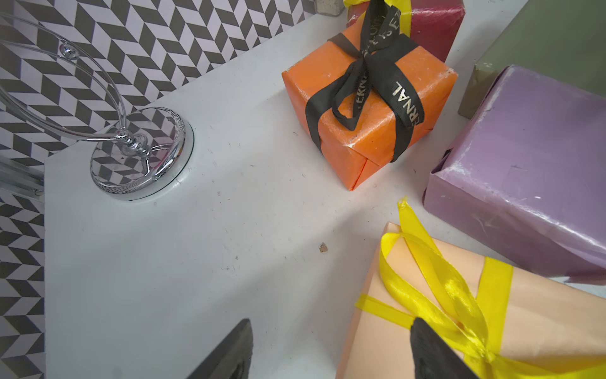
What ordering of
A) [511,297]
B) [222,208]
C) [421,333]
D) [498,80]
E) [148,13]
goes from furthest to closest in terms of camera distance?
[148,13] > [222,208] > [498,80] > [511,297] > [421,333]

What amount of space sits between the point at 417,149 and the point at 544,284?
6.73 inches

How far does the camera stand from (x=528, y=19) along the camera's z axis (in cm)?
24.0

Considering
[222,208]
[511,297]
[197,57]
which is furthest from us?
[197,57]

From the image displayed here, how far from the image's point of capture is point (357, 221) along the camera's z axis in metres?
0.249

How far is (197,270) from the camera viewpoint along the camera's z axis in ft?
0.835

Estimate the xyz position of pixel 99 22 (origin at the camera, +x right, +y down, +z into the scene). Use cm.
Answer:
(-30.5, -23.1, 30.1)

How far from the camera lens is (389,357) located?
5.61 inches

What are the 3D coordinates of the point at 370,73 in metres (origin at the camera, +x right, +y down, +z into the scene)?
(0.055, -0.110, 0.204)

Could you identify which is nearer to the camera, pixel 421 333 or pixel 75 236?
pixel 421 333

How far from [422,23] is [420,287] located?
0.929 feet

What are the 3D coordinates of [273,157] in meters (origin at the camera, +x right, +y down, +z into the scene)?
(-0.057, -0.052, 0.302)

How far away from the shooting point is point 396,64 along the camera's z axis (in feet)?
0.685

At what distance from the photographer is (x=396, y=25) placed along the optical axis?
218 millimetres

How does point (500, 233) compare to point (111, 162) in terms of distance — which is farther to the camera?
point (111, 162)

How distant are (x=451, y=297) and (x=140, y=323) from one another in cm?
31.7

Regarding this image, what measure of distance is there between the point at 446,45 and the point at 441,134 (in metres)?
0.109

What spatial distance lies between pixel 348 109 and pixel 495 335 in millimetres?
200

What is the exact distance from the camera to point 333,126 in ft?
0.673

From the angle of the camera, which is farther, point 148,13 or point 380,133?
point 148,13

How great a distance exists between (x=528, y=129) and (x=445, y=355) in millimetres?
205

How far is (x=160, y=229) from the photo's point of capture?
0.934 ft

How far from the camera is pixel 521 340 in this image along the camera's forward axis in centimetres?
13.8
